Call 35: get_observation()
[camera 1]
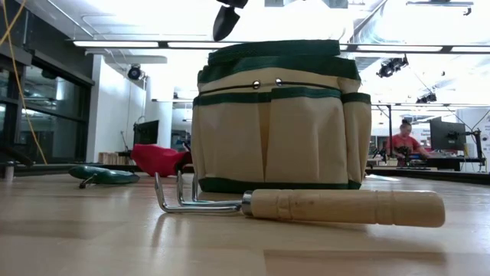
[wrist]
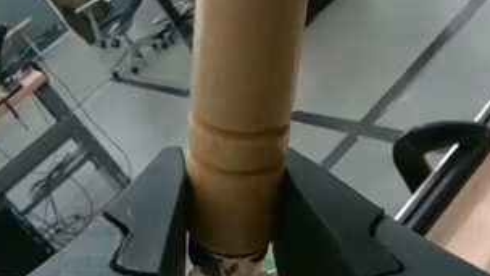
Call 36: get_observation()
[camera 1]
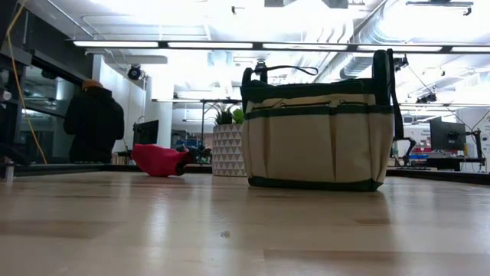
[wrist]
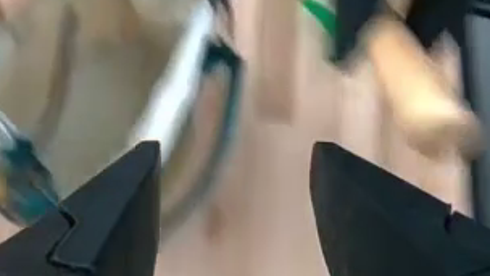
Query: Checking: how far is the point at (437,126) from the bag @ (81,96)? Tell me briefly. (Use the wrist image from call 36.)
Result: Roughly 379 millimeters.
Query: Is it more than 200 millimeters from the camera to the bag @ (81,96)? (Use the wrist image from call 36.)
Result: yes
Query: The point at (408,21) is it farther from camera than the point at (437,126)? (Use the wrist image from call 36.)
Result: yes
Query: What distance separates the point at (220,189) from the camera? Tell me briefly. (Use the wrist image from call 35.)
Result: I'd estimate 85 millimeters.
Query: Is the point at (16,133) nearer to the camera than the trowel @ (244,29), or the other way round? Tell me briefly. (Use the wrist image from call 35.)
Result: Looks like the trowel @ (244,29).
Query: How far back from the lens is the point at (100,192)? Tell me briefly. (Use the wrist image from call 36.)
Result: Close to 80 millimeters.
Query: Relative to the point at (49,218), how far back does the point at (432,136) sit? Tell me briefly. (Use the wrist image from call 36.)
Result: Roughly 63 millimeters farther from the camera.
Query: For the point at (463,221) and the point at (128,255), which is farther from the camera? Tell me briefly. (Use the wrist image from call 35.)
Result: The point at (463,221), by depth.
